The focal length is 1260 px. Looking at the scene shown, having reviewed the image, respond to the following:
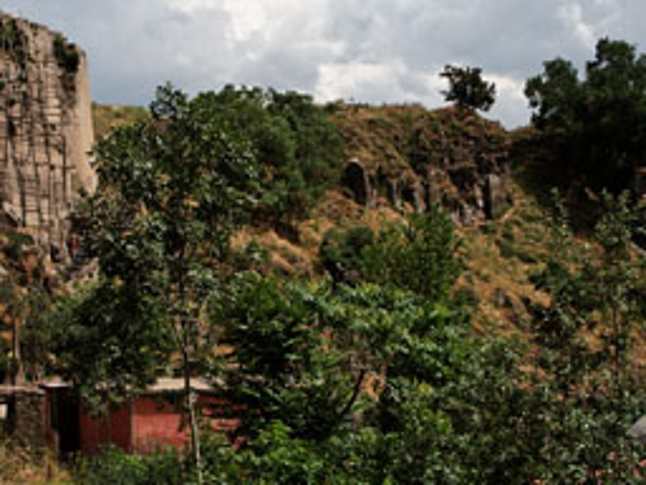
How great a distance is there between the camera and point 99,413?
18.0 m

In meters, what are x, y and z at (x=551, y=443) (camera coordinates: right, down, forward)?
(1.84, 1.63, 10.64)

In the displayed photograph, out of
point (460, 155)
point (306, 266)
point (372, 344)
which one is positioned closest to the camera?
point (372, 344)

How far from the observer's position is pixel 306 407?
19.2 meters

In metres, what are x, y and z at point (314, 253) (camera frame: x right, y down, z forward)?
(-0.42, 0.49, 55.29)

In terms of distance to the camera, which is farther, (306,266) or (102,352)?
(306,266)

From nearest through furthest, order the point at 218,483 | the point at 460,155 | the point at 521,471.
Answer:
the point at 521,471 < the point at 218,483 < the point at 460,155

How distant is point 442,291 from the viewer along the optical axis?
43558 mm

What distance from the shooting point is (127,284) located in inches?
681

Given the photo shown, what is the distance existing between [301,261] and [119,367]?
36.1m

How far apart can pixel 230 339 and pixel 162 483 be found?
11.1 ft

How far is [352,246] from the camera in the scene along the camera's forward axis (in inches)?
2090

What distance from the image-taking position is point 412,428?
13966mm

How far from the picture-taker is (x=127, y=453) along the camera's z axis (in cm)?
1993

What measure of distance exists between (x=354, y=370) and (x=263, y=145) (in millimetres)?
35162

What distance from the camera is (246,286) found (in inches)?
722

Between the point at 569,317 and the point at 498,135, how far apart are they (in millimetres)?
64805

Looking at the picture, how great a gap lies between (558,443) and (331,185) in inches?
2072

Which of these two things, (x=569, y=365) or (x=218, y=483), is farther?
(x=218, y=483)

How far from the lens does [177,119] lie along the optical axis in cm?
1759

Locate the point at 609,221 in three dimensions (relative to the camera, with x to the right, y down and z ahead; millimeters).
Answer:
(2753, -217, 12604)

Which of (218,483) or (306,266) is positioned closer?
(218,483)

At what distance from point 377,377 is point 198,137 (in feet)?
19.5
